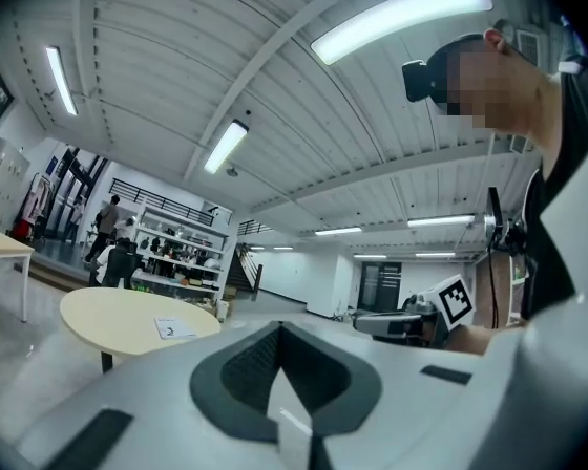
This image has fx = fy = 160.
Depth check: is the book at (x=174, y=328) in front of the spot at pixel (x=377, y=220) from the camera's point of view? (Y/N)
Y
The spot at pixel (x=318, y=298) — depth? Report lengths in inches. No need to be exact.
The camera is 211in from the spot at pixel (x=318, y=298).
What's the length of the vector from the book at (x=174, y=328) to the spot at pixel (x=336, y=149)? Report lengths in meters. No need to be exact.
It comes to 2.49m.
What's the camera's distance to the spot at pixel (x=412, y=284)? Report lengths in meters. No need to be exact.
5.34m.
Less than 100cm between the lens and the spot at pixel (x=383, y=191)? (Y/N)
N
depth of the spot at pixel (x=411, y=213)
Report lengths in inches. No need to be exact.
122in or so.
